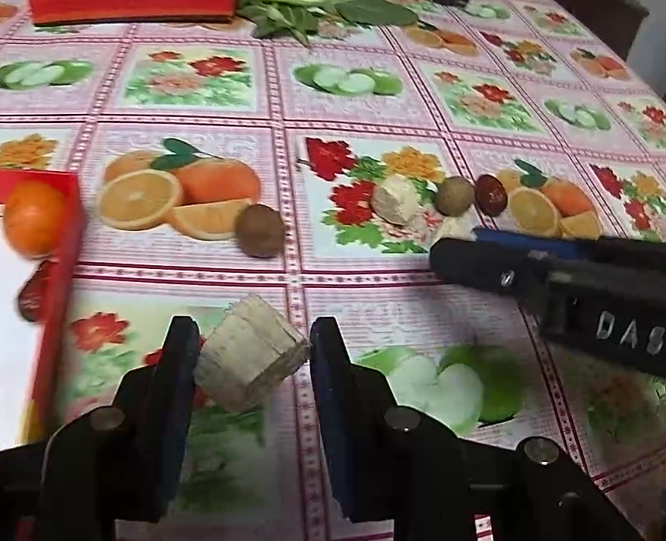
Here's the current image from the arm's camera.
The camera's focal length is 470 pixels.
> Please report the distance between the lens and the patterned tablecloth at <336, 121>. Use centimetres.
about 30.4 cm
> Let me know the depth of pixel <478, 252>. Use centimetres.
about 16.9 cm
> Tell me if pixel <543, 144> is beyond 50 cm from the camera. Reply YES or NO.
NO
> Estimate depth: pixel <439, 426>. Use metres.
about 0.084 m
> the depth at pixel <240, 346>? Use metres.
about 0.106 m
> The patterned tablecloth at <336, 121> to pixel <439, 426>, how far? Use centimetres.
about 25.6 cm
